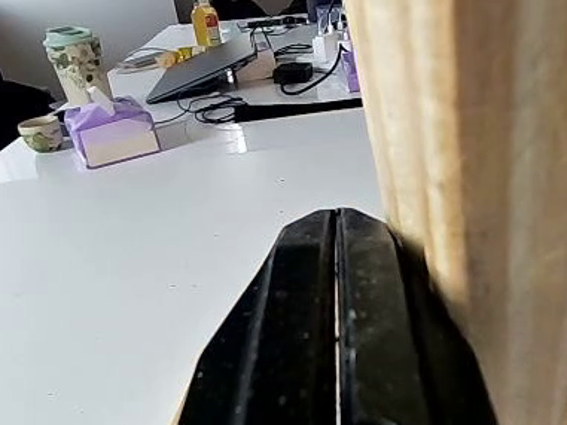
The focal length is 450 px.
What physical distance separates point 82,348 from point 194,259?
11.1 cm

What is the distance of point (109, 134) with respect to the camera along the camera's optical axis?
0.625 meters

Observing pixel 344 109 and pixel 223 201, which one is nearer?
pixel 223 201

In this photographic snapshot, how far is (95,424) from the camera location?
10.92 inches

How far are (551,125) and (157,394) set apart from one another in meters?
0.281

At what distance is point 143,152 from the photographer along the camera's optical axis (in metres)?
0.653

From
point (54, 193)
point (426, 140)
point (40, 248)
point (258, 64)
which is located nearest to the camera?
point (426, 140)

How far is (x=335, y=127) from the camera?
0.671 meters

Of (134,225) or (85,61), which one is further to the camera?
(85,61)

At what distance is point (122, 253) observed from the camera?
1.433ft

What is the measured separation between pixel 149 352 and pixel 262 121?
0.483 metres

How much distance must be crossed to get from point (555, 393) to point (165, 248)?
14.83 inches

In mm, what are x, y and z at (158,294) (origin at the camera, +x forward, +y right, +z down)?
(374, -98, 65)

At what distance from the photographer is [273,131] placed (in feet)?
2.239

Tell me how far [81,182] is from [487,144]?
1.997ft

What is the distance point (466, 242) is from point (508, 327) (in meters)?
0.021

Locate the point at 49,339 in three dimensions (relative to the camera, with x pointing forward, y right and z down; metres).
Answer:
(0.347, -0.166, 0.091)

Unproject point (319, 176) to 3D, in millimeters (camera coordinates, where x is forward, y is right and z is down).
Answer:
(528, 43, -43)

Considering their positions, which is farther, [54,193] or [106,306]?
[54,193]

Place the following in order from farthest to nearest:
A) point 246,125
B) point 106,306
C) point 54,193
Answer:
1. point 246,125
2. point 54,193
3. point 106,306

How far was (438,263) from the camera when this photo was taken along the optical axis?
0.070m

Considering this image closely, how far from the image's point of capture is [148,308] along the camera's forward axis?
360 millimetres

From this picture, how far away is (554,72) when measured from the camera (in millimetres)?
58
